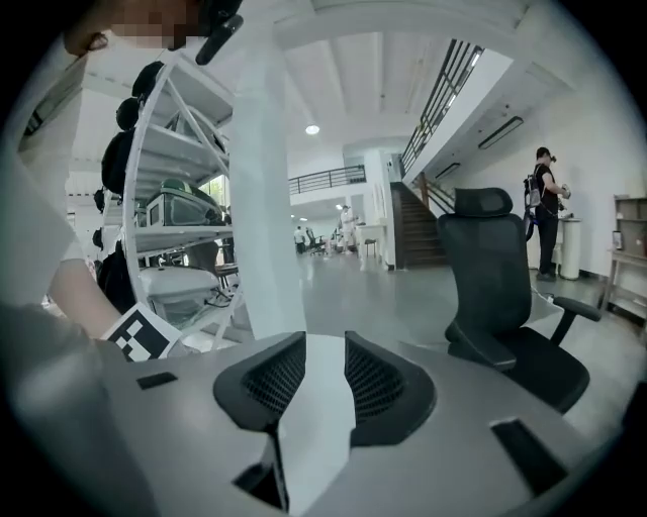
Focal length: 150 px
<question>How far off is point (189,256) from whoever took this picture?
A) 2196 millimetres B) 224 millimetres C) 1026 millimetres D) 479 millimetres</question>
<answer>C)</answer>
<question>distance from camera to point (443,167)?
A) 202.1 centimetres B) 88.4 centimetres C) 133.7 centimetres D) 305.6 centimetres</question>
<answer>D)</answer>
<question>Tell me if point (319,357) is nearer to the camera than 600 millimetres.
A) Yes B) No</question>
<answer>A)</answer>
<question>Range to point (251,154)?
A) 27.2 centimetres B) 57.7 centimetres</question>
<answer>B)</answer>
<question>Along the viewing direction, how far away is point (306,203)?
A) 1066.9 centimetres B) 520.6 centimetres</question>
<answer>B)</answer>
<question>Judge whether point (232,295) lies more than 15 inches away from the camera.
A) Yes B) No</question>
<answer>A)</answer>
